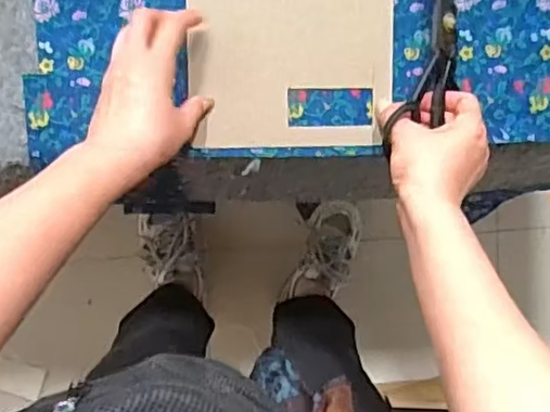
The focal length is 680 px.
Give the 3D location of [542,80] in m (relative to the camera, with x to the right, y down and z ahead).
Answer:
(0.242, -0.113, 0.610)

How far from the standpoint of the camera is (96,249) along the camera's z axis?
1.39 metres

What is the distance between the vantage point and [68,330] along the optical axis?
4.500 feet

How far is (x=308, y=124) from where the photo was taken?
607mm

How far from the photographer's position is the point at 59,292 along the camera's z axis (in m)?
1.36

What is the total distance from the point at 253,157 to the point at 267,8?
0.431 ft

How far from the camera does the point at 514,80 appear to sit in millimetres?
609

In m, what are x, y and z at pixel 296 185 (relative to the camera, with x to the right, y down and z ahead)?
(0.042, -0.039, 1.297)

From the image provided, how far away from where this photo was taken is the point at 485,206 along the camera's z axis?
3.934 ft

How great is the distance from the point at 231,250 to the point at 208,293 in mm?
96

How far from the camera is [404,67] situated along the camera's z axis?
0.60m

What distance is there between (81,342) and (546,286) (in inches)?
38.10

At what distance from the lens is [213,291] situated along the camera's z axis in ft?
4.41

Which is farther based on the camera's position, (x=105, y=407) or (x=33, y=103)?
(x=33, y=103)

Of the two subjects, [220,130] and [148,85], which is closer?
[148,85]

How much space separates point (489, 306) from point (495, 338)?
24mm

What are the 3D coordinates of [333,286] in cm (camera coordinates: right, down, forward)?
(11.0, 15.1, 127.5)

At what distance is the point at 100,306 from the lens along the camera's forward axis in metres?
1.40

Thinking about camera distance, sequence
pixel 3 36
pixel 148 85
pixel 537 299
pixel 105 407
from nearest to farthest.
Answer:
pixel 105 407, pixel 148 85, pixel 3 36, pixel 537 299

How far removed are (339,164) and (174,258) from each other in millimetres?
356

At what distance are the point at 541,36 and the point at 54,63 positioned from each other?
0.43 metres

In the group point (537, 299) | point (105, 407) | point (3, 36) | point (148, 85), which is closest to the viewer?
point (105, 407)
